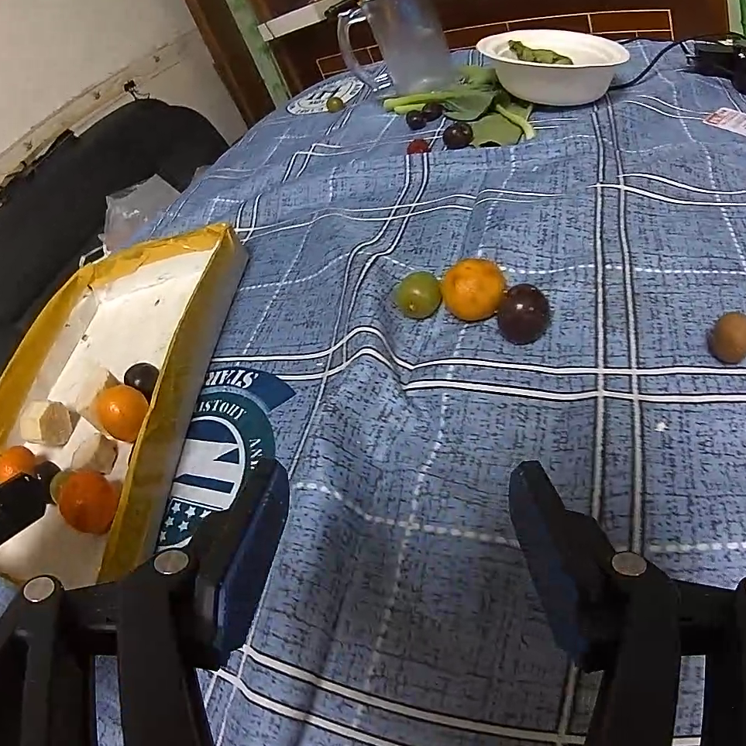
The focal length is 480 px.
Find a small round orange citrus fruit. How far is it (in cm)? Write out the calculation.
Location: (474, 283)
Endpoints: (459, 317), (484, 258)
Span in pixels = sqrt((484 - 459)**2 + (317 - 258)**2) = 64 px
True span ~ 3.3 cm
Distance from the camera = focal length * true span / span in pixels = 480 * 3.3 / 64 = 24.8 cm
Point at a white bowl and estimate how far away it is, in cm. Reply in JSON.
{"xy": [551, 77], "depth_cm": 35.7}
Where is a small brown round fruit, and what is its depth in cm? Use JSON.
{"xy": [733, 336], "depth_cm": 16.6}
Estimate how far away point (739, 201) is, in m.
0.242
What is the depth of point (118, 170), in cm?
107.2
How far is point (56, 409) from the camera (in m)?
0.273
